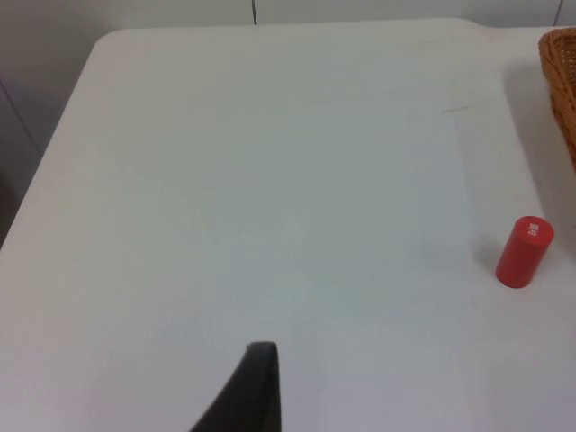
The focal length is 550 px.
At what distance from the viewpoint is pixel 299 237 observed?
1.656 feet

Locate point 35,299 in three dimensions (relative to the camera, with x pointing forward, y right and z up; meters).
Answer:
(0.469, -0.216, -0.062)

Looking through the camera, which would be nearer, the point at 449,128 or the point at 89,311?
the point at 89,311

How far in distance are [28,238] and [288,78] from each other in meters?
0.343

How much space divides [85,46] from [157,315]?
19.32 inches

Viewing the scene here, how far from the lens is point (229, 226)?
1.692 feet

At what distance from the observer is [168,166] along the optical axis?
573mm

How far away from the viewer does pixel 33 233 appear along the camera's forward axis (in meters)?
0.518

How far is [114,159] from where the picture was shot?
22.97 inches

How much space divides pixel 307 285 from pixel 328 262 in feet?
0.101

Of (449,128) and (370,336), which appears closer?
(370,336)

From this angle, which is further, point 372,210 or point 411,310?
point 372,210

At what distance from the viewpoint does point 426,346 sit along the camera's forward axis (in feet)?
1.406

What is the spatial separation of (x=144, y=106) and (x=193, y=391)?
363 millimetres

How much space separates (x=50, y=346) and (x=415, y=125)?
0.418 m

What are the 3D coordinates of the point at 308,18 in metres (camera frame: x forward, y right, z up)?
(0.750, 0.023, 0.280)

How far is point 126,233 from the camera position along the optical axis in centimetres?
51.4

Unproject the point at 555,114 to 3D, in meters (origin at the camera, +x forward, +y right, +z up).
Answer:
(0.587, 0.278, 0.117)

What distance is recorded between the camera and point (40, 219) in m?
0.530

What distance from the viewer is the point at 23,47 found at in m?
0.776

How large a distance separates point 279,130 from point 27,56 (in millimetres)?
425
